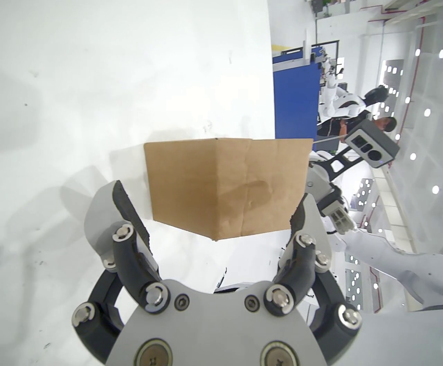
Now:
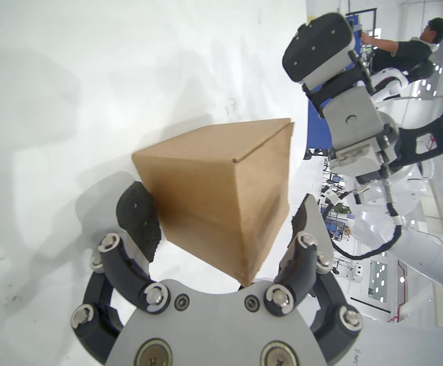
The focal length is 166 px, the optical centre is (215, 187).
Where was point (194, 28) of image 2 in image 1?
[180, 68]
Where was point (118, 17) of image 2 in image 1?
[127, 61]
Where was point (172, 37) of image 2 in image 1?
[163, 75]
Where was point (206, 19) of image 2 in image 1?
[189, 61]
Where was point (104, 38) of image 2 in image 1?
[117, 76]
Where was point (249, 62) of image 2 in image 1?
[222, 92]
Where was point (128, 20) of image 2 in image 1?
[134, 64]
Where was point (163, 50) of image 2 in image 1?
[157, 84]
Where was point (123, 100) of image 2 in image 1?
[128, 119]
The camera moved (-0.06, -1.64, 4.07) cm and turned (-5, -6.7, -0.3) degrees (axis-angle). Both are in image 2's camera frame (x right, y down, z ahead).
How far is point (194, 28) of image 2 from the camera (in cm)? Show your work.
In image 1: (180, 68)
Lens distortion: too large to triangulate
Estimated depth ≈ 13.2 cm
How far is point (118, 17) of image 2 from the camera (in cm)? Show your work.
In image 1: (127, 61)
Lens distortion: too large to triangulate
Estimated depth ≈ 8.8 cm
